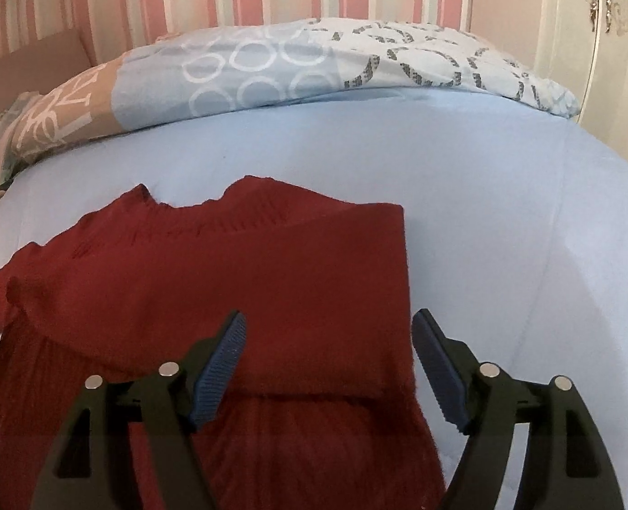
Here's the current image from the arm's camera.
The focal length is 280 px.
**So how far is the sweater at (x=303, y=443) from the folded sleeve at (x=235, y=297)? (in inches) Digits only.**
4.2

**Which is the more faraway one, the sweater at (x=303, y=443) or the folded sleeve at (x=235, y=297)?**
folded sleeve

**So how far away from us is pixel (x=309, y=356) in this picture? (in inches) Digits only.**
6.1

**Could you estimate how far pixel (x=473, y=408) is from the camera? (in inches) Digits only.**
2.4

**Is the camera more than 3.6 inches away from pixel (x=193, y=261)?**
yes

